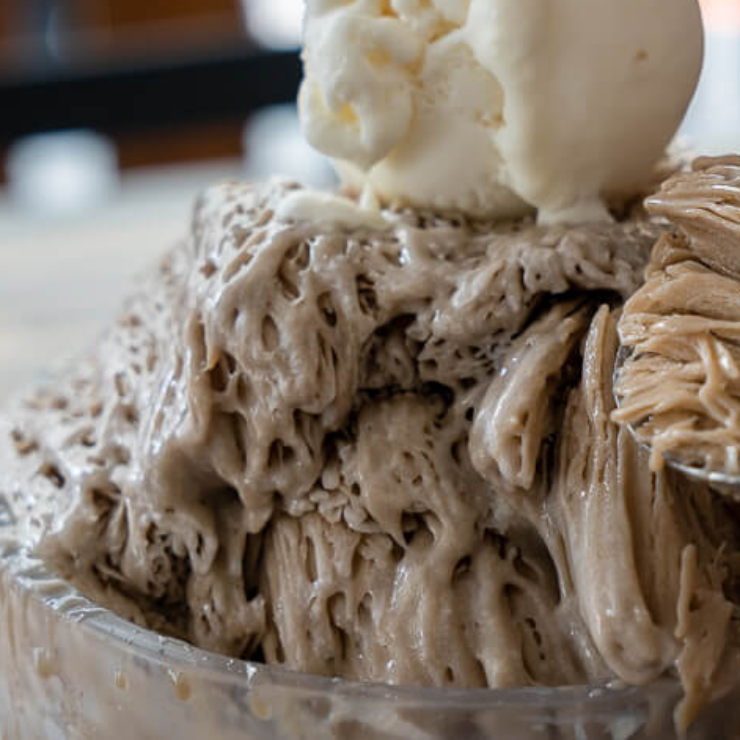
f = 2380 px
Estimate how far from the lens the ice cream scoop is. about 29.7 cm
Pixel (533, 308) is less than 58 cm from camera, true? yes
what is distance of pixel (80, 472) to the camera about 29.5 cm
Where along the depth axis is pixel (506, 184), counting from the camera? about 30.4 cm
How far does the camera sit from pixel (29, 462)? about 30.0 cm
